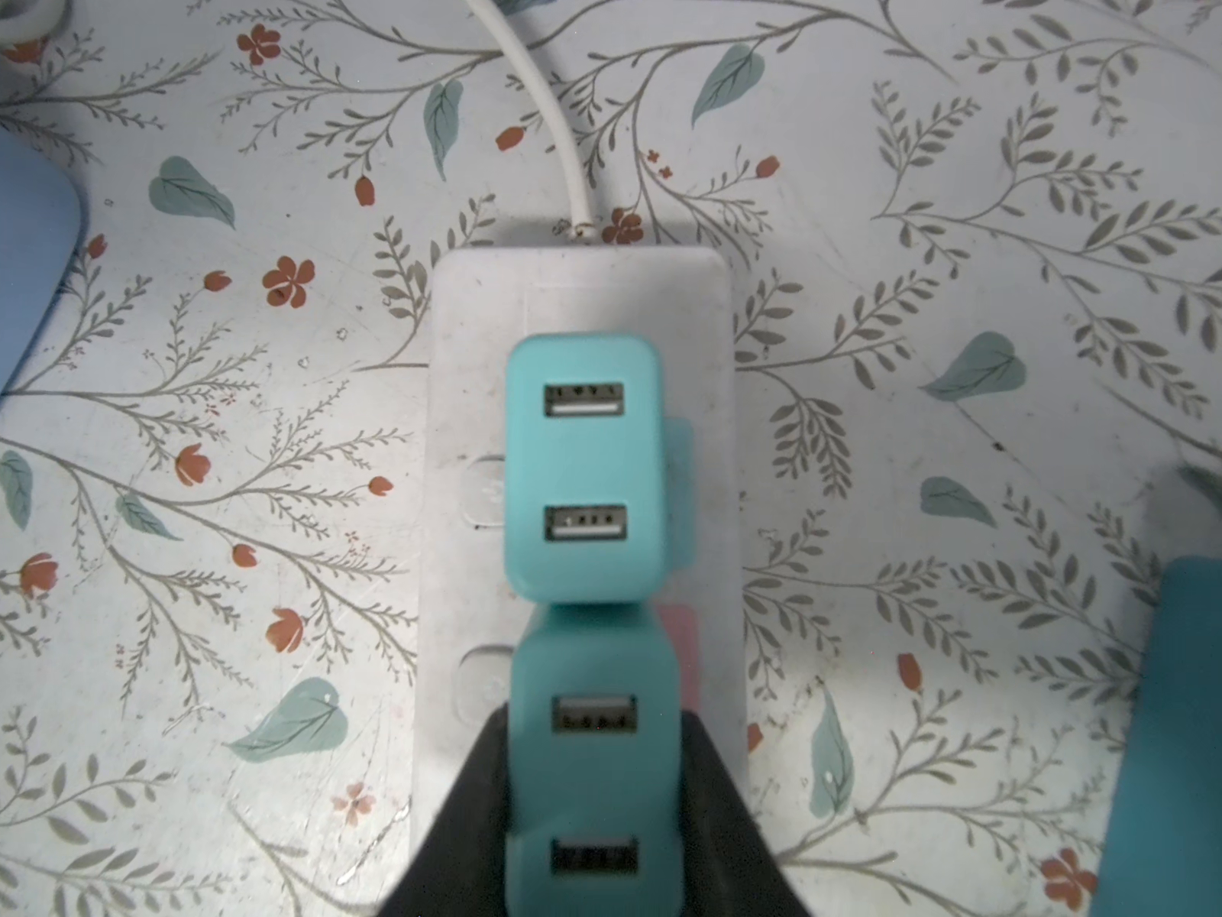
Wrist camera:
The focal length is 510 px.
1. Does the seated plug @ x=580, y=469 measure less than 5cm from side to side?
yes
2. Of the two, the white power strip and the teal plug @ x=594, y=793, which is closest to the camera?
teal plug
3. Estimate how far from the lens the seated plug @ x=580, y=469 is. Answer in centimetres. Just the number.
8.0
